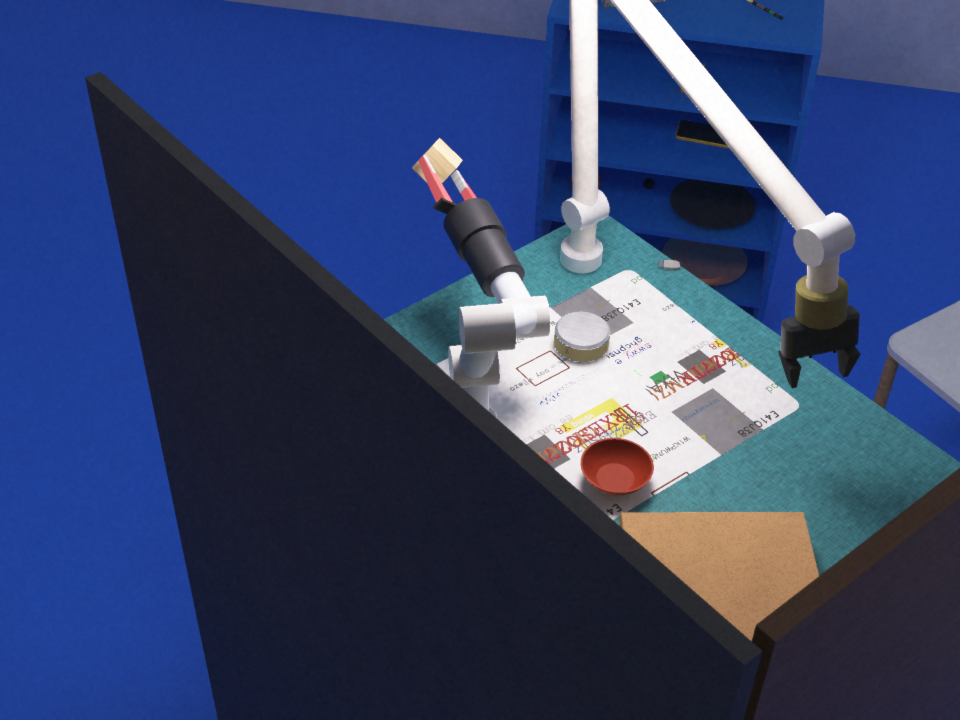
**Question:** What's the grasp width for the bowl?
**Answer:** about 10 centimetres

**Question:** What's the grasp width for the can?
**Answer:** about 8 centimetres

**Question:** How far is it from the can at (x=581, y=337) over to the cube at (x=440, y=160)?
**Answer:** about 34 centimetres

